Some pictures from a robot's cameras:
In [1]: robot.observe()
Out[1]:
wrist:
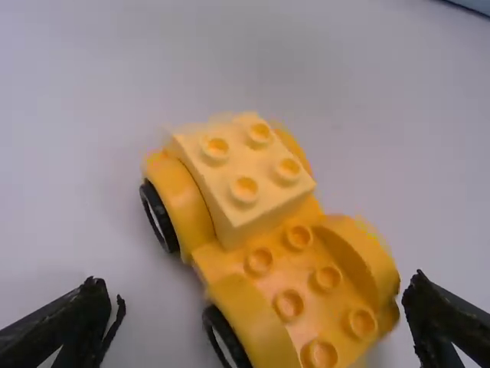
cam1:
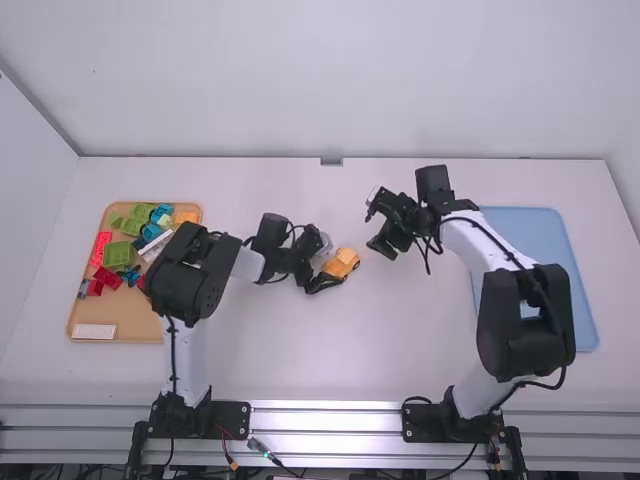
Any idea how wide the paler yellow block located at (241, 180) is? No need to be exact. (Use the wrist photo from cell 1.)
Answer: 3 centimeters
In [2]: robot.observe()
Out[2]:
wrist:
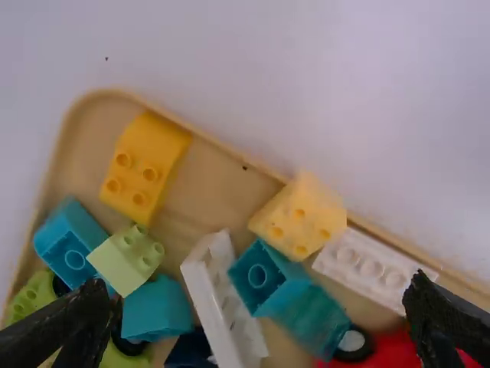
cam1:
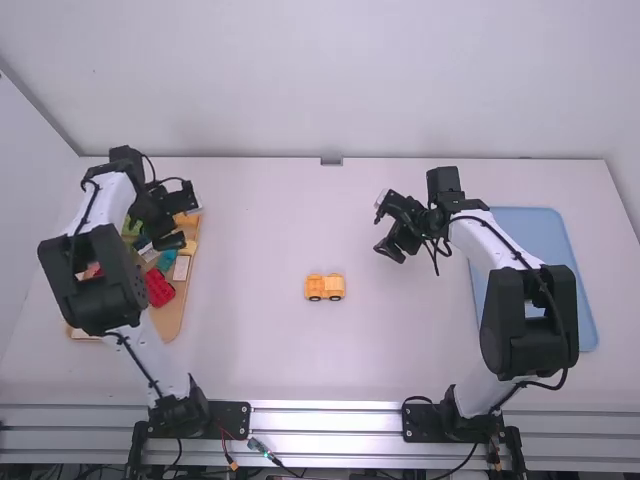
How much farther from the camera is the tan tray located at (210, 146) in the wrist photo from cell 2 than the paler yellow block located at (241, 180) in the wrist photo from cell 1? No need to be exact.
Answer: 8 centimeters
